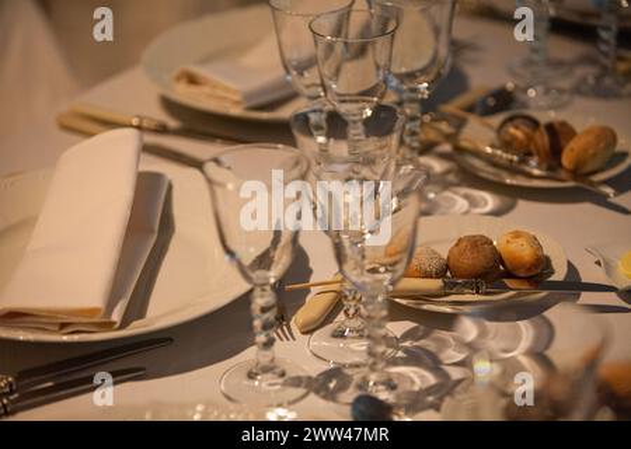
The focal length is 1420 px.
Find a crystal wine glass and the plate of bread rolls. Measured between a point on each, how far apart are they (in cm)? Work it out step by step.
Crystal wine glass: pixel (257, 258), depth ≈ 96.0 cm
Plate of bread rolls: pixel (481, 260), depth ≈ 106.8 cm
Offset across the image ≈ 16.5 cm
Depth offset = 106.8 - 96.0 = 10.8 cm
Distance = √(offset across the image² + depth offset²) = √(16.5² + 10.8²) = 19.7 cm
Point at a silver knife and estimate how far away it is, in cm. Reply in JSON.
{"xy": [494, 286], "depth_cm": 106.3}
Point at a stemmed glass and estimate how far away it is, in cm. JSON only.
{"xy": [341, 171], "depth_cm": 104.7}
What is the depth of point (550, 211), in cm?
123.1
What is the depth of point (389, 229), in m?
0.95
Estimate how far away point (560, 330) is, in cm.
104.2
